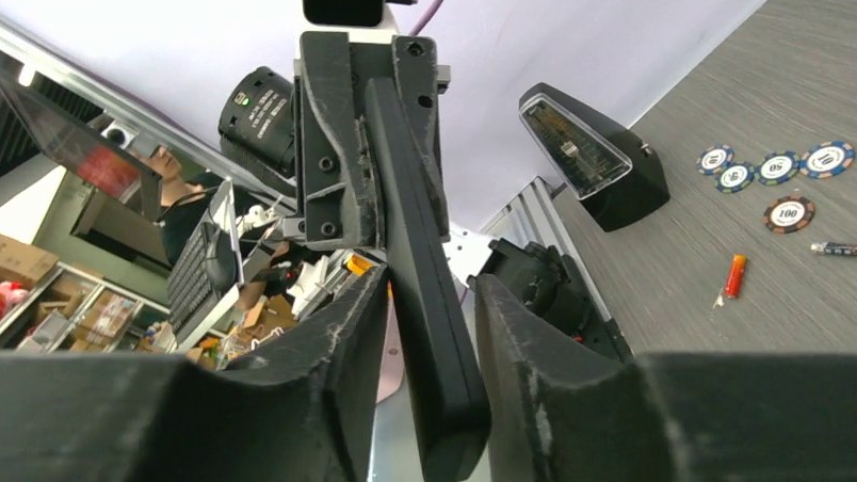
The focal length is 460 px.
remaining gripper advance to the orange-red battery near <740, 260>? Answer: Around 16.8 cm
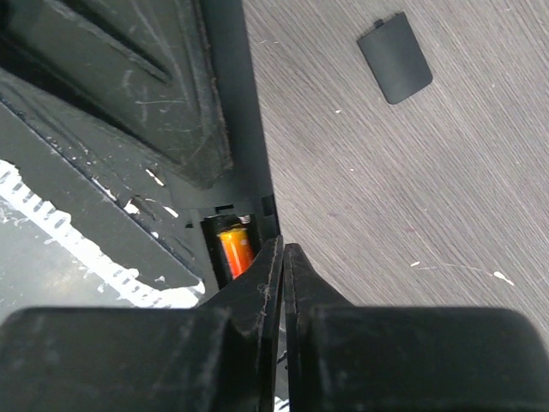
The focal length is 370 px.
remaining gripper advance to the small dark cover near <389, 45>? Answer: Around 18.2 cm
